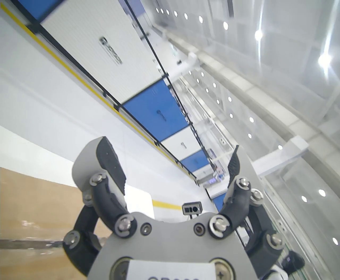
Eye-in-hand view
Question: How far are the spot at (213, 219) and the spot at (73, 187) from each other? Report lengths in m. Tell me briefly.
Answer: Somewhere around 0.34 m.

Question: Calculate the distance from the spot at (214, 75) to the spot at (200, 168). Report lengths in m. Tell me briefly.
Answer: ~4.37 m

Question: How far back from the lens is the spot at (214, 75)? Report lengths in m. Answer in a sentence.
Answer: Its depth is about 5.90 m.

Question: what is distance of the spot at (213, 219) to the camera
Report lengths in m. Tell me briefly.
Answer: About 0.06 m.

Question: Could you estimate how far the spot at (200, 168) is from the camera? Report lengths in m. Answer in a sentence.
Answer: It's roughly 5.07 m from the lens.

